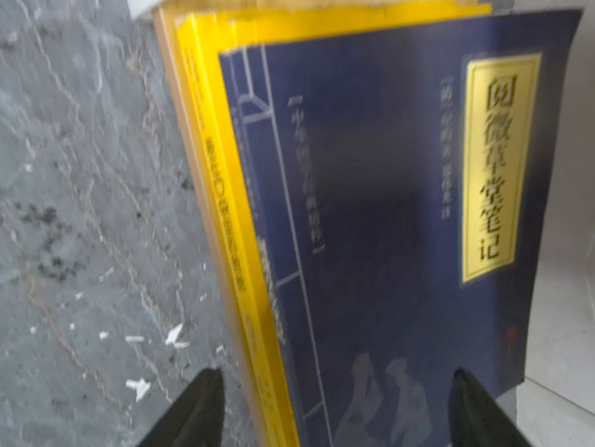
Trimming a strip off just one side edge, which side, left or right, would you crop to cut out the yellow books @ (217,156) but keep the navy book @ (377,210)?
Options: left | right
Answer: left
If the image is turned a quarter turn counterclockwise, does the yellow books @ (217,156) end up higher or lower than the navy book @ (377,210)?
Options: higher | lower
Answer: lower
